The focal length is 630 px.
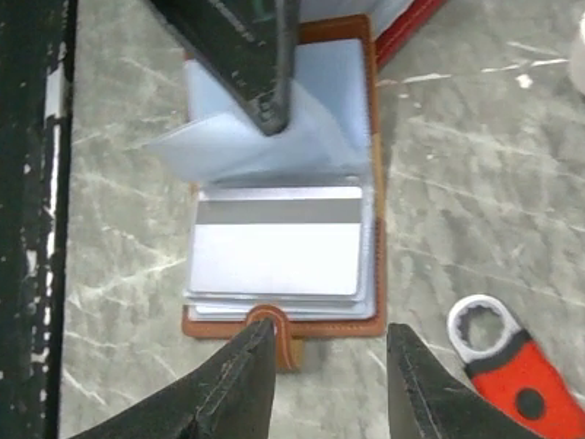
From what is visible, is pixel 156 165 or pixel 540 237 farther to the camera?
pixel 156 165

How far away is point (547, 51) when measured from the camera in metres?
0.313

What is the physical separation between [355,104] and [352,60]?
0.074 feet

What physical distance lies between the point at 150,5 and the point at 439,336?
0.637ft

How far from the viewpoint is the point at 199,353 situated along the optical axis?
32.8cm

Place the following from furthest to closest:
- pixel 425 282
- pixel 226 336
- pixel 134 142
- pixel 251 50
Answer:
pixel 134 142
pixel 226 336
pixel 425 282
pixel 251 50

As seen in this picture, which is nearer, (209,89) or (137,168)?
(209,89)

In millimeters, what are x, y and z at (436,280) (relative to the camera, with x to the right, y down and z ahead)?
(71, 30, 302)

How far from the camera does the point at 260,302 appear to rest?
314mm

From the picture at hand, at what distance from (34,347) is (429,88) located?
255 mm

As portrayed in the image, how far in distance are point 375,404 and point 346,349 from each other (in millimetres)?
30

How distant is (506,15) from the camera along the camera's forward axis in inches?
12.75

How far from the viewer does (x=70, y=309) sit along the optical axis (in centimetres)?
35.6

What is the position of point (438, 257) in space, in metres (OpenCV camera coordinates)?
(0.072, 0.019, 0.304)

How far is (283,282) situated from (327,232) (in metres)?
0.032

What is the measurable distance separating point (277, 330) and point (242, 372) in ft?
0.654

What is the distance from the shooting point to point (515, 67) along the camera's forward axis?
0.316m

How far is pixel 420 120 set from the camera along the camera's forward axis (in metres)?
0.324

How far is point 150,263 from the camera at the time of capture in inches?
13.74

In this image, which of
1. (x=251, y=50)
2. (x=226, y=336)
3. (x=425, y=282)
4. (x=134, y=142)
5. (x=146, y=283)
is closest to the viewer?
(x=251, y=50)

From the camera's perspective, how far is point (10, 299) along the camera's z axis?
0.368m

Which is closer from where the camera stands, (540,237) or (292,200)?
(540,237)

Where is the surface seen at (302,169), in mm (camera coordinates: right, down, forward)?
(6, -24, 318)
